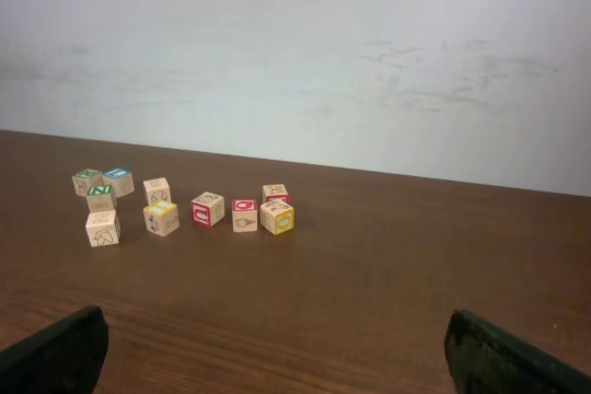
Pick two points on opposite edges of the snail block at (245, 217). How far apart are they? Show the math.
True size ≈ 4.0 cm
Endpoints: (245, 199), (245, 231)
Size in the image = 231 − 199 = 32 px
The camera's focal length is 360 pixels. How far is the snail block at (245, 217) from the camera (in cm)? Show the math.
Depth = focal length × true size ÷ size in the image = 360 × 4.0 ÷ 32 = 45.0 cm
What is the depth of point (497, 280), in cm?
37.3
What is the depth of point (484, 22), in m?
0.472
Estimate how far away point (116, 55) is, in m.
0.630
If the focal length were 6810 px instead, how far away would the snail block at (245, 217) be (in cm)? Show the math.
Depth = focal length × true size ÷ size in the image = 6810 × 4.0 ÷ 32 = 851.2 cm
